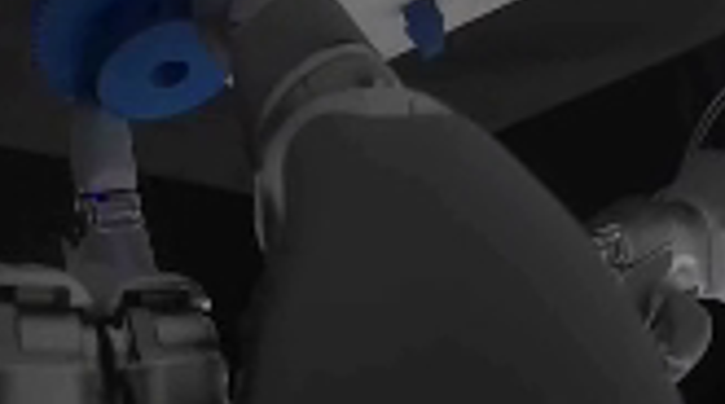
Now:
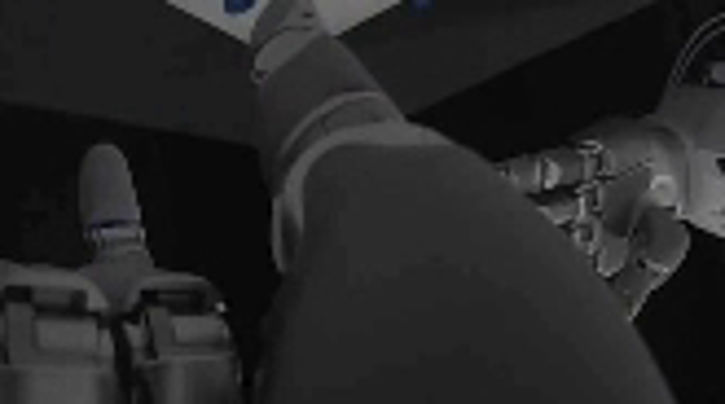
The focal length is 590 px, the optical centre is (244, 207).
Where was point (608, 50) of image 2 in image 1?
[616, 103]
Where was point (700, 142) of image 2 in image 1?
out of view
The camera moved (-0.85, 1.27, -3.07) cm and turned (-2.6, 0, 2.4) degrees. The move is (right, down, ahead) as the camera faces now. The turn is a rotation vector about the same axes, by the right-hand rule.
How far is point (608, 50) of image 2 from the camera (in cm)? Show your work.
In image 1: (616, 103)
Lens distortion: too large to triangulate
Depth by eye ≈ 114.6 cm
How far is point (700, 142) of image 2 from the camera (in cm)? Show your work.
In image 1: out of view, so can't triangulate
Depth by eye ≈ 39.0 cm
